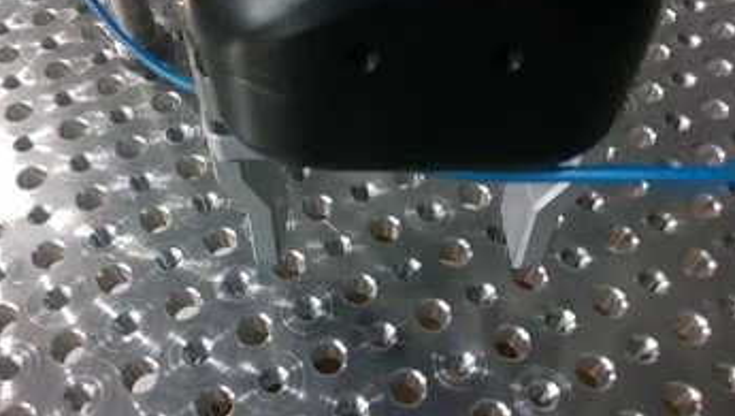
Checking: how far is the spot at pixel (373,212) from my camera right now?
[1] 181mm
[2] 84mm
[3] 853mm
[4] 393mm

1

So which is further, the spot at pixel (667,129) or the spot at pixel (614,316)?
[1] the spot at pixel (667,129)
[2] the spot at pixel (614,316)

1

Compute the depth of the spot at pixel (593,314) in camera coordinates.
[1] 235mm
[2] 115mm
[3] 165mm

3

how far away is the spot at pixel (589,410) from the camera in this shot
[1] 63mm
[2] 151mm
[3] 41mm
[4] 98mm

2

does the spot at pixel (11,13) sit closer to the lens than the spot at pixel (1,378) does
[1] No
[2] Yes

1

